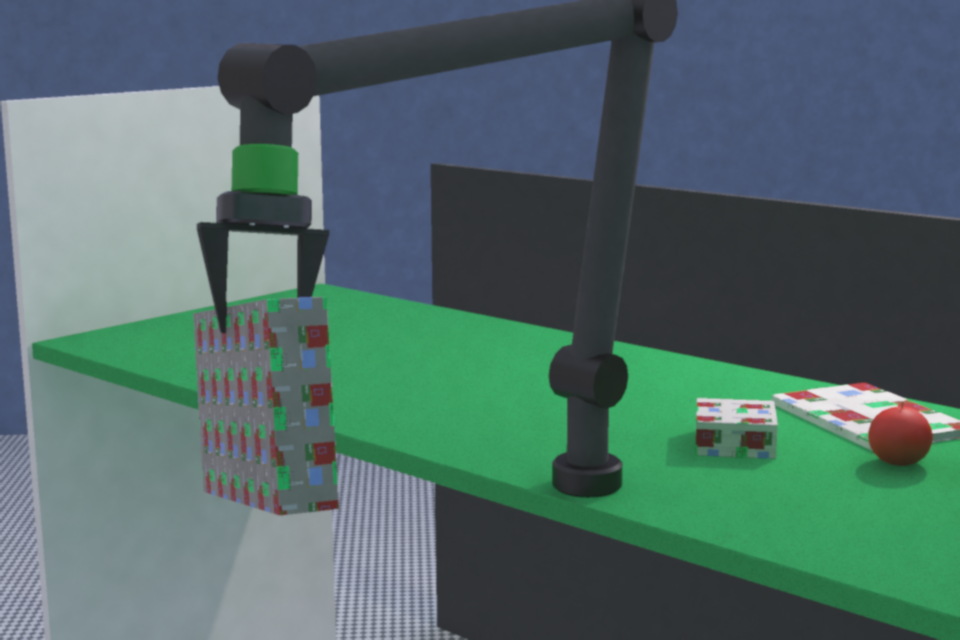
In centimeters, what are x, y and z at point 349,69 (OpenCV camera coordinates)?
(-13.0, -25.0, 142.1)

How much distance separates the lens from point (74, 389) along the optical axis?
2598mm

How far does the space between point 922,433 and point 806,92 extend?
3618 millimetres

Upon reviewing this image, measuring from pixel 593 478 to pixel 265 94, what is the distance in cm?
65.4

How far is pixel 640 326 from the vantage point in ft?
9.559

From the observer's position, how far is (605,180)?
170.1 cm

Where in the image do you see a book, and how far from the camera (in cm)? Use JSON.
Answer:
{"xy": [857, 410], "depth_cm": 204.4}

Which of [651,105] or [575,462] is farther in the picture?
[651,105]

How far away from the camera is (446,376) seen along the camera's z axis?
2.286 metres

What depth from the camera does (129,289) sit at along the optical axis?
8.711 feet

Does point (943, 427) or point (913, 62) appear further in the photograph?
point (913, 62)

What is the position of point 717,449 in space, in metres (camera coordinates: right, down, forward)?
(0.315, 0.172, 1.887)

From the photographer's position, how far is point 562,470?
68.68 inches

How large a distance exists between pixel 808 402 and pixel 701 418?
0.266 m

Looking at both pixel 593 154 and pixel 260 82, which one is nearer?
pixel 260 82

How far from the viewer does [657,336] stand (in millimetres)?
2889

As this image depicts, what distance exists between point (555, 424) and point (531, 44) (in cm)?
64.8

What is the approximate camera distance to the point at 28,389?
2.535 m
